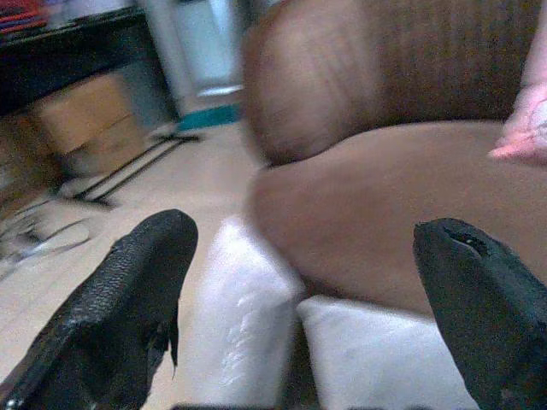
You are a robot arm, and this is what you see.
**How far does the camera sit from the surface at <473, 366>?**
The camera is 0.075m from the surface at <473, 366>.

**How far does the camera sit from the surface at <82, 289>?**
The camera is 0.063m from the surface at <82, 289>.

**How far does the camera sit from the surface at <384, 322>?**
The camera is 0.401m from the surface at <384, 322>.

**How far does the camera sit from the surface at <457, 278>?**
The camera is 0.079m from the surface at <457, 278>.

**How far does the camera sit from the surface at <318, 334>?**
The camera is 0.438m from the surface at <318, 334>.

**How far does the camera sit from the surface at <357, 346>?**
The camera is 0.400m from the surface at <357, 346>.

